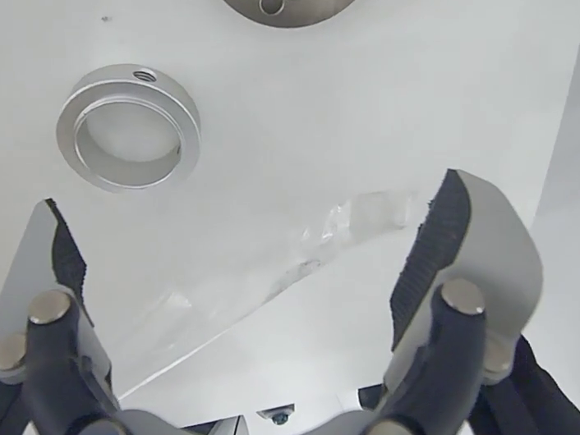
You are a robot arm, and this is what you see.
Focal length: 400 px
Question: How wide does the hand have to open to take the grey round flange @ 121,83?
A. 33 millimetres
B. 51 millimetres
Answer: B

